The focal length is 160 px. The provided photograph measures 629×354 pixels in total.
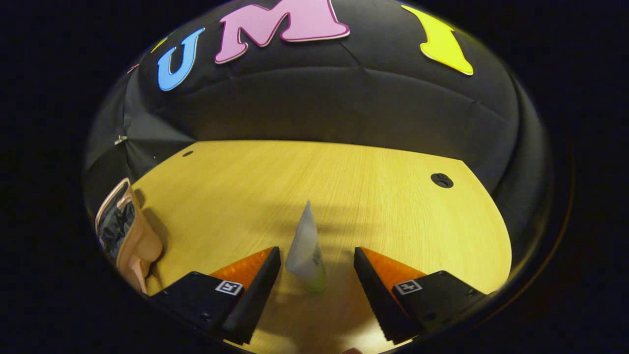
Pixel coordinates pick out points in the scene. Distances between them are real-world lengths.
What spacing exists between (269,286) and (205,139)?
73.8 cm

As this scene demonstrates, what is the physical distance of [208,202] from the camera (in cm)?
25.4

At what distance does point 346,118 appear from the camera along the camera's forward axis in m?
0.362

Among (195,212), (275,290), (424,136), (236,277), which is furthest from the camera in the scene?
(424,136)

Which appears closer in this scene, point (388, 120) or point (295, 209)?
point (295, 209)

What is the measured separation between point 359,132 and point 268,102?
267mm

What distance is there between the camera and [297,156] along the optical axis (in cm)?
38.0

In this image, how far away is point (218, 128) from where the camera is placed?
48.8cm

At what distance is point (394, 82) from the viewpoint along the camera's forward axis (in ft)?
0.816

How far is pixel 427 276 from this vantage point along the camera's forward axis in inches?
2.45

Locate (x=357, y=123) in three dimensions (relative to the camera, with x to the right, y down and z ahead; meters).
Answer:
(0.107, -0.168, 0.364)

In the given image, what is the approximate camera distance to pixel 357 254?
13.0 centimetres

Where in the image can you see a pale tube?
(306,253)

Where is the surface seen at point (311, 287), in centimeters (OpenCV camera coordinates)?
(-0.3, 11.1, 11.5)

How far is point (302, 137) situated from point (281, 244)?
1.180 ft

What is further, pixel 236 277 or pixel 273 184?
pixel 273 184

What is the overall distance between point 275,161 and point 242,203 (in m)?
0.157

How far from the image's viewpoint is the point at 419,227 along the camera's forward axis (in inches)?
7.11
